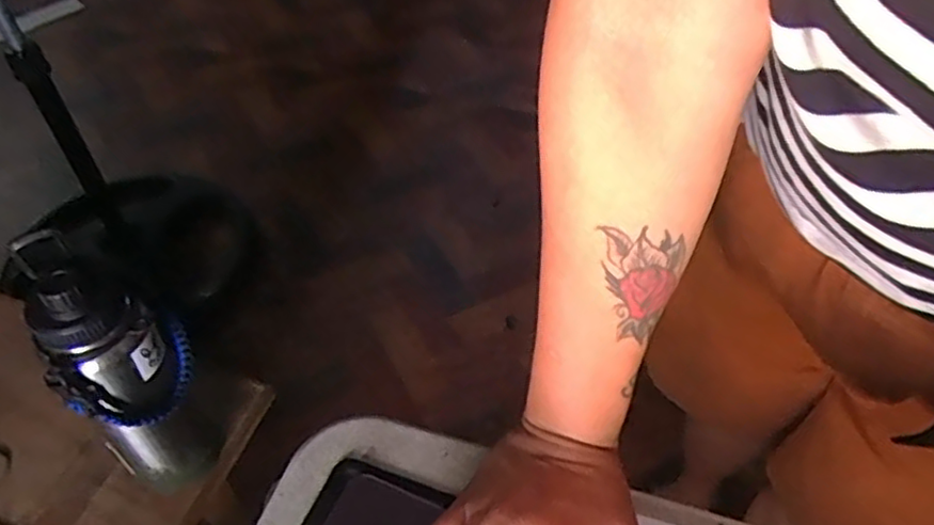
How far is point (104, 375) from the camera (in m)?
0.537
